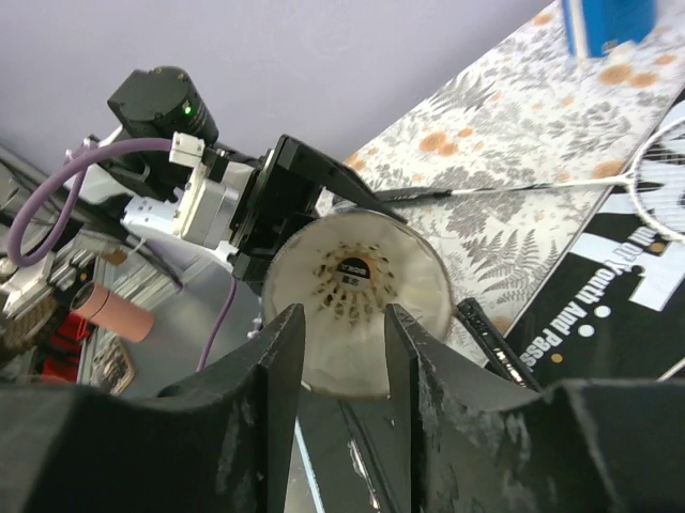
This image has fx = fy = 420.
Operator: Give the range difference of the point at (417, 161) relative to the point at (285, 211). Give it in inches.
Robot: 13.7 in
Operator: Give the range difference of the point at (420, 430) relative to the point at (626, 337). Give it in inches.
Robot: -11.5 in
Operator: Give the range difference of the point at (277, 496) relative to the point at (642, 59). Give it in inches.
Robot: -18.1 in
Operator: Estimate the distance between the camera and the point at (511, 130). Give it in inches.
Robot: 24.1 in
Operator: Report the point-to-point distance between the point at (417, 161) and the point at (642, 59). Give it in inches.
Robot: 12.9 in
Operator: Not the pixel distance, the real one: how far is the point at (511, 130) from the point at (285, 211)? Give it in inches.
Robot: 16.9 in
